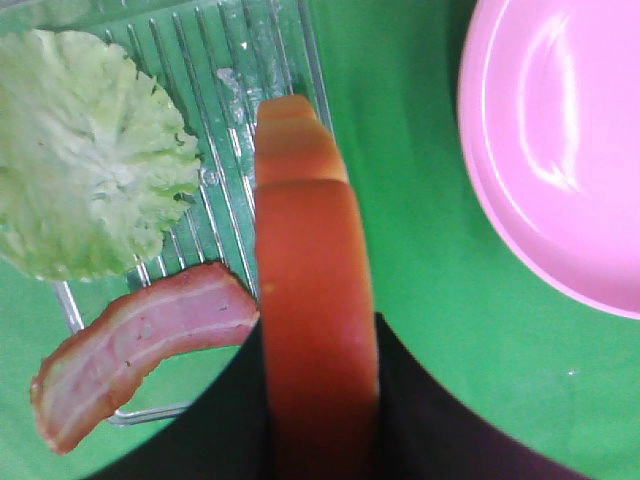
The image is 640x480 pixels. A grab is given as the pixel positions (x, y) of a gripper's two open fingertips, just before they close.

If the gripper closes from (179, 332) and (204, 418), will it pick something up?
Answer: Yes

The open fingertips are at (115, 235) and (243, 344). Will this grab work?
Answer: No

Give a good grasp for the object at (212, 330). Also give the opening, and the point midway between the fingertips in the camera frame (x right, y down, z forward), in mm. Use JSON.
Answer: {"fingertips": [[40, 301], [131, 449]], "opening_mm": 81, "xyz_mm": [-103, 72, 223]}

